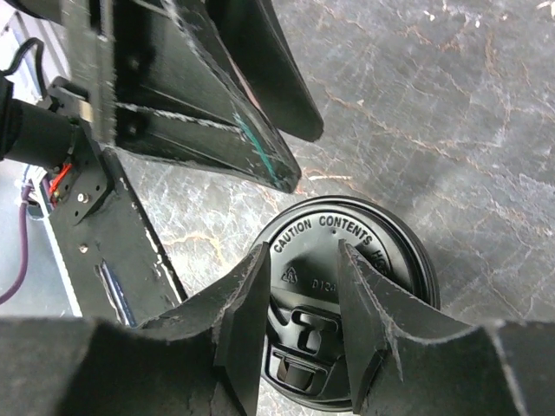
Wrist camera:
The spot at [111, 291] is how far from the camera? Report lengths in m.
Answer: Estimated at 0.373 m.
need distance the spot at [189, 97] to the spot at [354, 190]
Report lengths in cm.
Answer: Somewhere around 14.4 cm.
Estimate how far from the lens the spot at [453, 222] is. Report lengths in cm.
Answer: 22.3 cm.
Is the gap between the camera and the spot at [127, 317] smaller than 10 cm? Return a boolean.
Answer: False
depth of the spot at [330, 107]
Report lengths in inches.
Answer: 11.1 in.
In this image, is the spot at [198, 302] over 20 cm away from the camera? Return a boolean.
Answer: False
